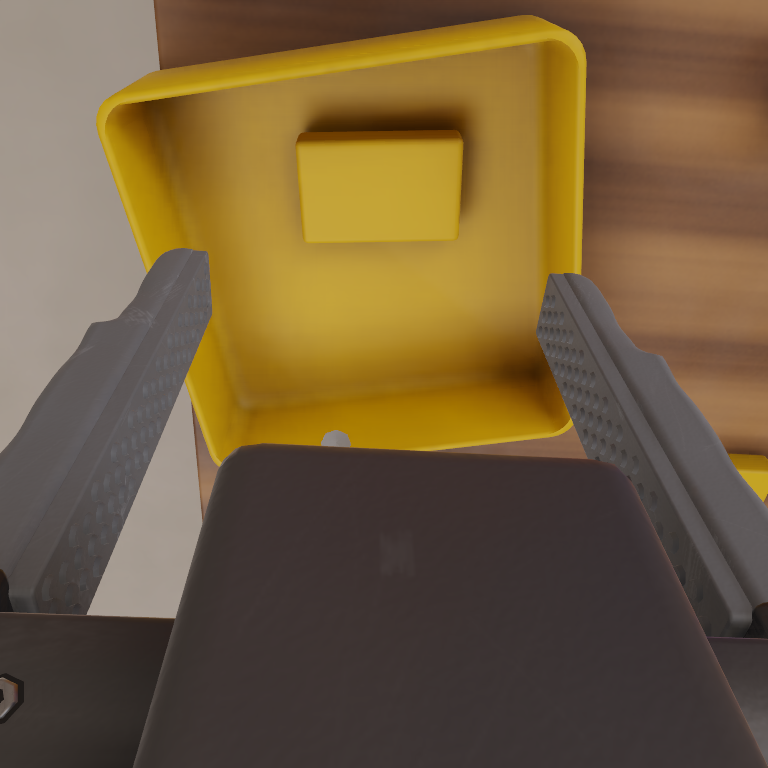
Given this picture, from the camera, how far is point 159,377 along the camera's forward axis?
0.407ft

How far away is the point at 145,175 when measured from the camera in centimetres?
22.3

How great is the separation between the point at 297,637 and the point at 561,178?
8.33 inches

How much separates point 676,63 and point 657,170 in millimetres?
36

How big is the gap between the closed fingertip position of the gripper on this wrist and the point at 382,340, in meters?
0.116

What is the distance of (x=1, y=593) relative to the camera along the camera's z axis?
0.075 meters

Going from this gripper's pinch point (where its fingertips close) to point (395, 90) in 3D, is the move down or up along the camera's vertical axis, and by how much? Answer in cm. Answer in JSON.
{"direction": "up", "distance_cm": 7.7}

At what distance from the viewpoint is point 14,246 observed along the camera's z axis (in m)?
1.072

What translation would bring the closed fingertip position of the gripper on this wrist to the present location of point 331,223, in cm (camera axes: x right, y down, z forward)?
(-1.7, -3.4, 7.3)

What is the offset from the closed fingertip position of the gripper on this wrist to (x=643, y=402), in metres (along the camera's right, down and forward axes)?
(0.046, 0.025, -0.050)

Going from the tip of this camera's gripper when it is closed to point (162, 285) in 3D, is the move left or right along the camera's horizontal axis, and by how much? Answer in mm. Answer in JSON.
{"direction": "left", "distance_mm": 45}

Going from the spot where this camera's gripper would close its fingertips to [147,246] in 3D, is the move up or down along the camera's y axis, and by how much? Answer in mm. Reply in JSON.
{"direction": "up", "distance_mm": 21}

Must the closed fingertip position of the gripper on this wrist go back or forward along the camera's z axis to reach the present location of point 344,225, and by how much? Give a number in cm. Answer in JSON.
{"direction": "forward", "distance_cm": 7.4}

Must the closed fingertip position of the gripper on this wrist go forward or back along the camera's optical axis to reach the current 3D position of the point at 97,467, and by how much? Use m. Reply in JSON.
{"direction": "back", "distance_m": 0.072}

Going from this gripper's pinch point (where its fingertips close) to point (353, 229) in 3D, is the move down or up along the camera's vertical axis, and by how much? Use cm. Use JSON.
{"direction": "up", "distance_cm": 3.2}

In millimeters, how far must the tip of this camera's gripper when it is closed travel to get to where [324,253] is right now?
101

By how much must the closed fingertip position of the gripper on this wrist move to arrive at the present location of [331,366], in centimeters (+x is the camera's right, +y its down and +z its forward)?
(-2.1, 1.5, 12.3)

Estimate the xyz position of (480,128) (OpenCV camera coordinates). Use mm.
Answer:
(34, -89, 238)

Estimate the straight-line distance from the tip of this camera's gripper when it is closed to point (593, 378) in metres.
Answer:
0.059

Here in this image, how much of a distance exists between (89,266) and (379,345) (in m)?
0.949
